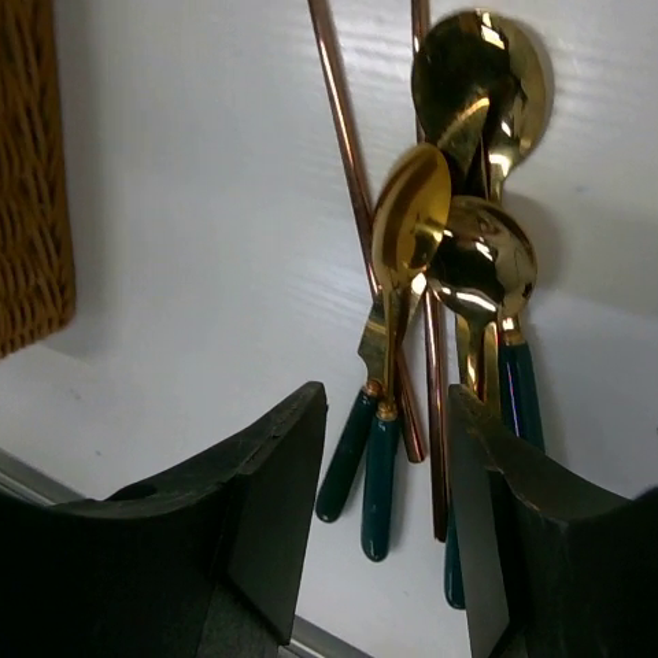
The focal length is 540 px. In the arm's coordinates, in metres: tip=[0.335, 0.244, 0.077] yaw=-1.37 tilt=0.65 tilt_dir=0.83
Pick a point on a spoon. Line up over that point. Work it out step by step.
Spoon: pixel (416, 195)
Where the gripper would land: (453, 328)
Offset right in the image ≈ -0.008 m
Offset up in the image ≈ 0.050 m
Image right, in the arm's axes = (cos(yaw), sin(yaw)) = (cos(-1.37), sin(-1.37)) = (0.199, -0.980)
Image up, in the arm's axes = (-sin(yaw), cos(yaw)) = (0.980, 0.199)
Move = offset right · image right + offset up · image up = -0.008 · (0.199, -0.980) + 0.050 · (0.980, 0.199) = (0.047, 0.018) m
Goal = tip + move = (0.335, 0.244) + (0.047, 0.018) = (0.382, 0.262) m
Distance to move = √(0.047² + 0.018²) = 0.050 m
Lined up before the move (within 0.02 m)? 0.050 ≥ 0.02, so no
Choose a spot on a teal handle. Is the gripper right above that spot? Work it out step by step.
Teal handle: pixel (340, 476)
Where the gripper would land: (453, 328)
Offset right in the image ≈ -0.048 m
Offset up in the image ≈ -0.075 m
Image right, in the arm's axes = (cos(yaw), sin(yaw)) = (cos(-1.37), sin(-1.37)) = (0.199, -0.980)
Image up, in the arm's axes = (-sin(yaw), cos(yaw)) = (0.980, 0.199)
Move = offset right · image right + offset up · image up = -0.048 · (0.199, -0.980) + (-0.075) · (0.980, 0.199) = (-0.083, 0.032) m
Goal = tip + move = (0.335, 0.244) + (-0.083, 0.032) = (0.252, 0.276) m
Distance to move = √((-0.083)² + 0.032²) = 0.089 m
Lined up (within 0.02 m)? 0.089 ≥ 0.02, so no
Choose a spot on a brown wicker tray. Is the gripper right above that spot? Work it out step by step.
Brown wicker tray: pixel (14, 257)
Where the gripper would land: (453, 328)
Offset right in the image ≈ -0.192 m
Offset up in the image ≈ 0.017 m
Image right, in the arm's axes = (cos(yaw), sin(yaw)) = (cos(-1.37), sin(-1.37)) = (0.199, -0.980)
Image up, in the arm's axes = (-sin(yaw), cos(yaw)) = (0.980, 0.199)
Move = offset right · image right + offset up · image up = -0.192 · (0.199, -0.980) + 0.017 · (0.980, 0.199) = (-0.022, 0.192) m
Goal = tip + move = (0.335, 0.244) + (-0.022, 0.192) = (0.313, 0.436) m
Distance to move = √((-0.022)² + 0.192²) = 0.193 m
Lined up (within 0.02 m)? 0.193 ≥ 0.02, so no
